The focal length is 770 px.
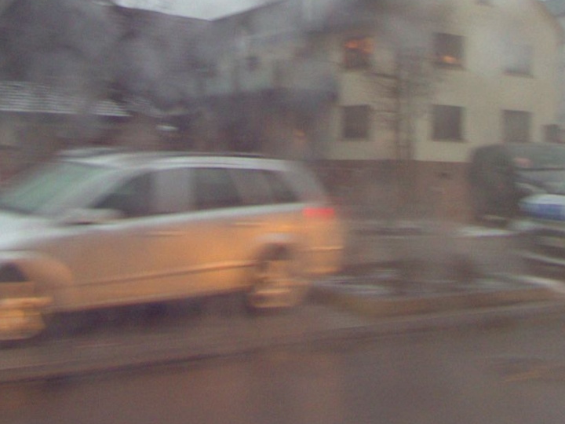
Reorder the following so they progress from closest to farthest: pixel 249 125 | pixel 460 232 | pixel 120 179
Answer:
1. pixel 120 179
2. pixel 460 232
3. pixel 249 125

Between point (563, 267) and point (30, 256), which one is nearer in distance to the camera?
point (30, 256)

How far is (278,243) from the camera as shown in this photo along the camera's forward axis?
7.72 metres

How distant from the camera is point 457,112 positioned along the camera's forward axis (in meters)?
31.3

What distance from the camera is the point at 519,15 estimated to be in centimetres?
3285

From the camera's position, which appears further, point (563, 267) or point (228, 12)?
point (228, 12)

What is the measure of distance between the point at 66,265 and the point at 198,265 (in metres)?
1.25

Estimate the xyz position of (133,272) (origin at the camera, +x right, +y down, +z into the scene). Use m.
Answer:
(-1.27, 0.49, 6.49)

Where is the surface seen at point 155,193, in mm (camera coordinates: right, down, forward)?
(-1144, -159, 6868)

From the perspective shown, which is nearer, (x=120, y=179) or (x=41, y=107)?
(x=120, y=179)

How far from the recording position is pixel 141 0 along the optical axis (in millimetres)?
23453

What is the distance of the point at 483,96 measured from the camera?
31.8 meters

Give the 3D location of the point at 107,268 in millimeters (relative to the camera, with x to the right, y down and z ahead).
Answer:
(-1457, 454, 6341)

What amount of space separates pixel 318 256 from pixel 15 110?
2037 cm

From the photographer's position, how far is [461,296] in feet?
27.6

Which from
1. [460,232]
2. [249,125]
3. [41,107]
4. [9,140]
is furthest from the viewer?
[249,125]

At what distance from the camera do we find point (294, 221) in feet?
25.2

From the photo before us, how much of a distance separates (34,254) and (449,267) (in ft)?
15.6

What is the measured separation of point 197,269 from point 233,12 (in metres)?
39.9

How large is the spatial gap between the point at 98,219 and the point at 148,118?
23.0m

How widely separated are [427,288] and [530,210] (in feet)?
9.20

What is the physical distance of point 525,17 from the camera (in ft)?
109

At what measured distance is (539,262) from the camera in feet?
34.3
